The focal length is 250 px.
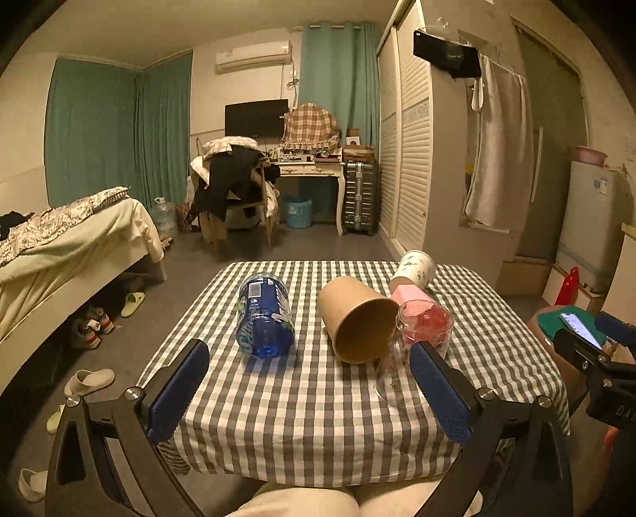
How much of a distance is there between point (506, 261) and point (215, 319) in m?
1.596

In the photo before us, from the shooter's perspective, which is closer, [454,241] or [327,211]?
[454,241]

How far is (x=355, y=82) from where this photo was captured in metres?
1.967

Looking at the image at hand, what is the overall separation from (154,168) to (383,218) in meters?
2.977

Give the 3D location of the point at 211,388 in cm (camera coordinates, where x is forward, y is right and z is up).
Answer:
(23.1, -10.7, -12.7)

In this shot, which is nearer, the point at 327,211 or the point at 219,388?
the point at 219,388

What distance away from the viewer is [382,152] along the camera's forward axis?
2112 millimetres

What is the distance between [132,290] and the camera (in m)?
1.348

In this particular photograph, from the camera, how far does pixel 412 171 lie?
4.606 ft

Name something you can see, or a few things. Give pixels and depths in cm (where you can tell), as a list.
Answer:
- clear glass cup (421,330)
- brown paper cup (358,318): 30.7 cm
- checked table (318,418): 20.4 cm
- white leaf-print cup (413,271): 36.4 cm
- blue printed cup (264,314): 25.4 cm
- bed (60,247)

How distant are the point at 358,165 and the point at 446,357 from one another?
2076 millimetres

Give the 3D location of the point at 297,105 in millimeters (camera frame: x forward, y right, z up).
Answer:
(2160, -127, 1770)

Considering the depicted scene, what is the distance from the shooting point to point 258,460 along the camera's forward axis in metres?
0.178

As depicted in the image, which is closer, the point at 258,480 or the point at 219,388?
the point at 258,480

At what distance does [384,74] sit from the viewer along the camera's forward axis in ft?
5.626

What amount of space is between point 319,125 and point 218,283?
2281 millimetres

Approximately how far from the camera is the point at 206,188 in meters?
1.522

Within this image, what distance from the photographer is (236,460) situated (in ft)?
0.588
